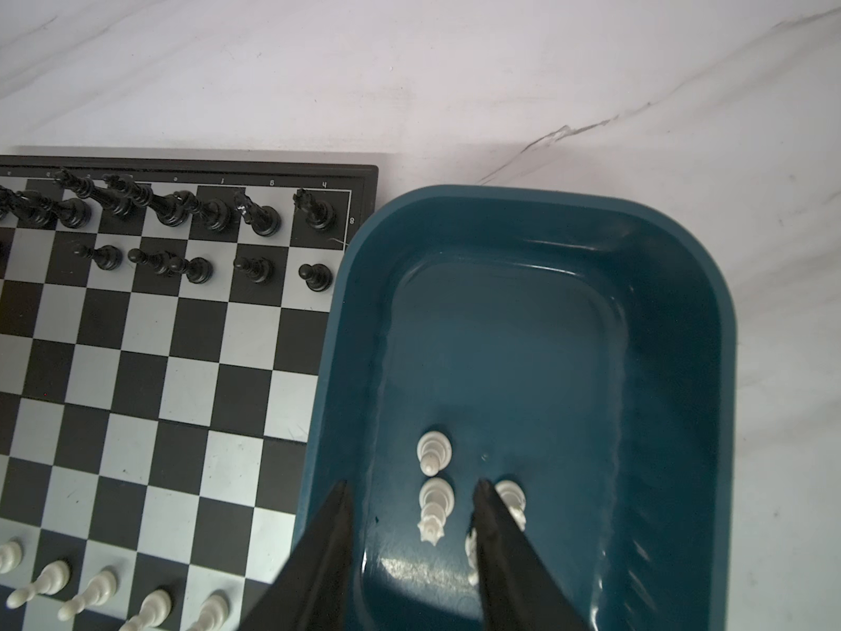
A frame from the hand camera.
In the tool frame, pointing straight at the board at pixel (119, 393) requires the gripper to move down.
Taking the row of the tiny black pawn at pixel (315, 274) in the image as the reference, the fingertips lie below it.
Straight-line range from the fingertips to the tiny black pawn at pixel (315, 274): 0.130 m.
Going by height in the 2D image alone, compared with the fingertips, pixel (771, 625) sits lower.
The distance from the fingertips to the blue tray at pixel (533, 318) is 0.140 m.
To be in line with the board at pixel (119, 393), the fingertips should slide 0.182 m left.
